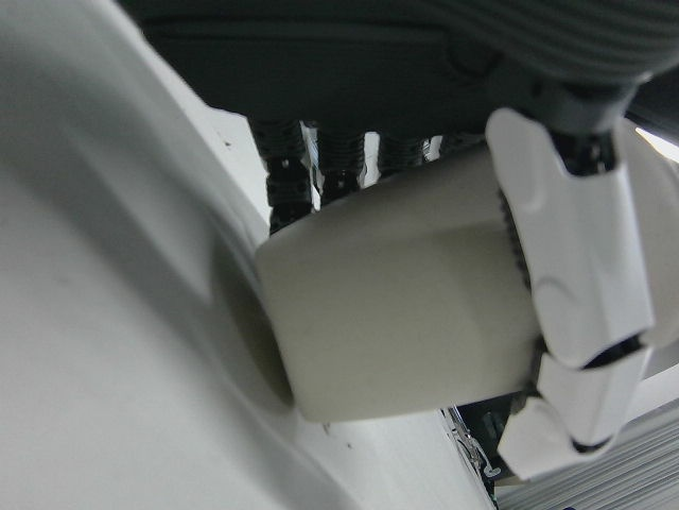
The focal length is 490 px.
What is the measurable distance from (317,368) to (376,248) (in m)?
0.034

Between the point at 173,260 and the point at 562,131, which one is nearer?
the point at 562,131

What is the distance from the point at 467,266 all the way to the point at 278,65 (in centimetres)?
5.7

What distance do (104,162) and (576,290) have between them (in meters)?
0.101

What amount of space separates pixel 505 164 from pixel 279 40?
42 millimetres

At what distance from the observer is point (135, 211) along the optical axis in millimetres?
114

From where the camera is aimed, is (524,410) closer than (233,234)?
Yes

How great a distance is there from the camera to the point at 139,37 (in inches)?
7.24

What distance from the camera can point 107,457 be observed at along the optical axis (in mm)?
71

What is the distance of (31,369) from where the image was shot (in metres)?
0.065

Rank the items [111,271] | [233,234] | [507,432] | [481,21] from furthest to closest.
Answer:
[233,234] → [507,432] → [111,271] → [481,21]

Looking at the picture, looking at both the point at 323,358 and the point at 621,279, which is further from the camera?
the point at 323,358

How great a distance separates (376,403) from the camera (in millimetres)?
123

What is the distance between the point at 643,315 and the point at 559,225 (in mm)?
20

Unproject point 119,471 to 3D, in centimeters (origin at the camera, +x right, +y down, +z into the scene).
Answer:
(-3.2, 3.2, 7.1)

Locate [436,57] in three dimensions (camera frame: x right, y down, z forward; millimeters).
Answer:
(15, -31, 79)

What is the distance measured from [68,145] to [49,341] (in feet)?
0.158

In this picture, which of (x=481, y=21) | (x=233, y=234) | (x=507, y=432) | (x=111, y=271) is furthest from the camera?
(x=233, y=234)

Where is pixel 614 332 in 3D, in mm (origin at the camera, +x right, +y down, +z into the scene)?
(44, 13, 78)

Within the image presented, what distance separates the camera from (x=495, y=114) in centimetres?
7.9

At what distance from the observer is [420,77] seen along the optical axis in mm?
85

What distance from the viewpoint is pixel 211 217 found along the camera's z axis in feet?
0.542

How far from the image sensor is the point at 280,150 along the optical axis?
152 millimetres
